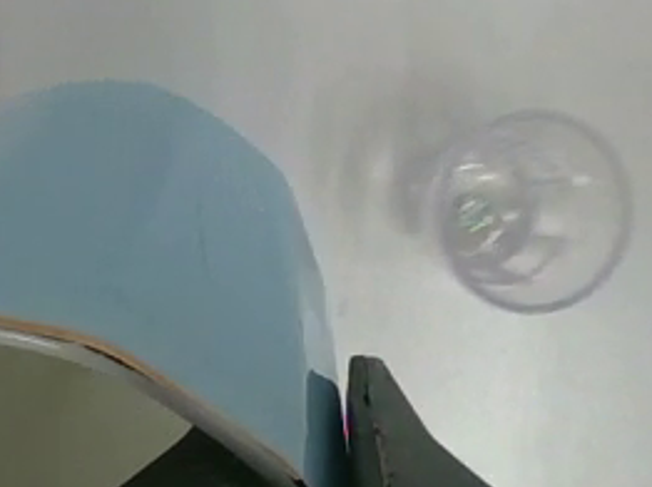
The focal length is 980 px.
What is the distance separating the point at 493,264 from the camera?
1.248 feet

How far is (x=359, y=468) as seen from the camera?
0.325 feet

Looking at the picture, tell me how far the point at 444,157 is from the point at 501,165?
0.023m

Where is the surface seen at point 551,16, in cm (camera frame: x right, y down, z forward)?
(8.8, -8.9, 38.2)

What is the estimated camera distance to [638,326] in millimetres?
392

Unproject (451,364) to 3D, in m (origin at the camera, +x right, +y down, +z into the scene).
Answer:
(0.049, 0.047, 0.380)

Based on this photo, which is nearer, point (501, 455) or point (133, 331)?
point (133, 331)

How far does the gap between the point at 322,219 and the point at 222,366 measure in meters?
0.268

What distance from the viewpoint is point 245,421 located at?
9.8cm

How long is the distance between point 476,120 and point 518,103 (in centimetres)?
1.8

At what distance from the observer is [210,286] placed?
117 mm

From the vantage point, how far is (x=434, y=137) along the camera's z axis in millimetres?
376

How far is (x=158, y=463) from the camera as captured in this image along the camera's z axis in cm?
10.0

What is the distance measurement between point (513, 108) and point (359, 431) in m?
0.290

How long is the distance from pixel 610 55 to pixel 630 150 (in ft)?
0.125

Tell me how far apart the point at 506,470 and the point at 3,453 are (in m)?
0.269

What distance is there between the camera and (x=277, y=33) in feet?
1.197

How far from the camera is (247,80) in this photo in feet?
1.193

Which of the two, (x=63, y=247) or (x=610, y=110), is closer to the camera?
(x=63, y=247)

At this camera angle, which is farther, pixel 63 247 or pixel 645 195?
pixel 645 195

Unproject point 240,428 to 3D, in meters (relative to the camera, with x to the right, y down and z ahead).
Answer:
(-0.009, 0.019, 0.097)
